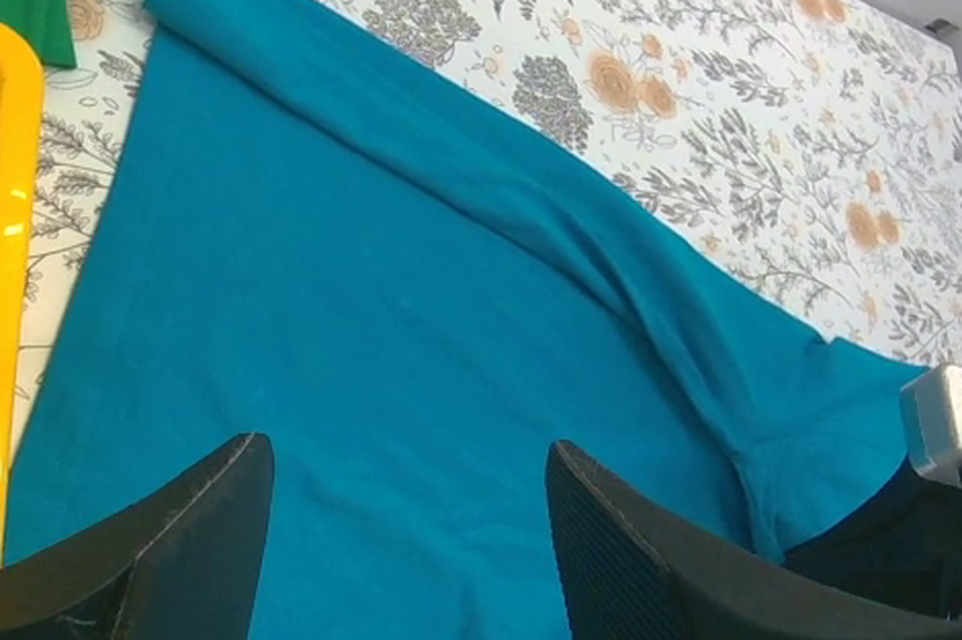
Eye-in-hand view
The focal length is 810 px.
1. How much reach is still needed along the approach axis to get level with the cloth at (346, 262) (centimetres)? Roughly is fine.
Something like 18 centimetres.
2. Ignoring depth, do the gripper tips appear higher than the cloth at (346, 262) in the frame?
No.
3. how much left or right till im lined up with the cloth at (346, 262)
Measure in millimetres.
Just about 28 millimetres left.
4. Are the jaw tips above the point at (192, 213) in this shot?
No.
